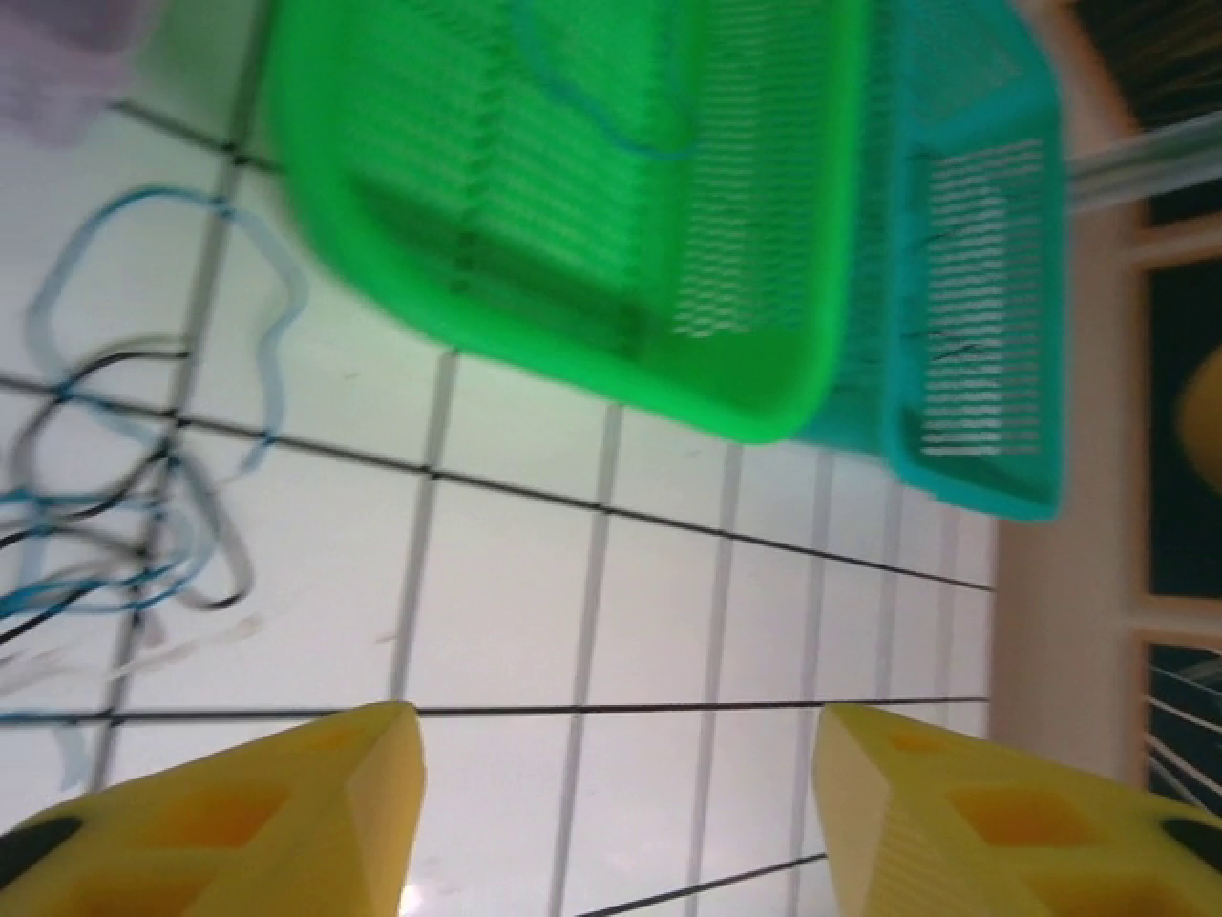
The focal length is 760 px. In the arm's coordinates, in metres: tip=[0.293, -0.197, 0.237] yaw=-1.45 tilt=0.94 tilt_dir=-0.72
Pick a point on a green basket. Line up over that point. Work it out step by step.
Green basket: at (764, 411)
Going straight down, the gripper lands at: (142, 614)
Gap right in the image ≈ 0.205 m
Gap up in the image ≈ 0.080 m
Image right, in the arm's axes = (cos(yaw), sin(yaw)) = (cos(-1.45), sin(-1.45)) = (0.121, -0.993)
Image up, in the arm's axes = (-sin(yaw), cos(yaw)) = (0.993, 0.121)
Move = gap right × image right + gap up × image up = 0.205 × (0.121, -0.993) + 0.080 × (0.993, 0.121) = (0.104, -0.194) m
New position = tip + move = (0.293, -0.197) + (0.104, -0.194) = (0.397, -0.391) m
Length of the move = √(0.104² + (-0.194)²) = 0.220 m
Lined up already (within 0.02 m)? 0.220 ≥ 0.02, so no
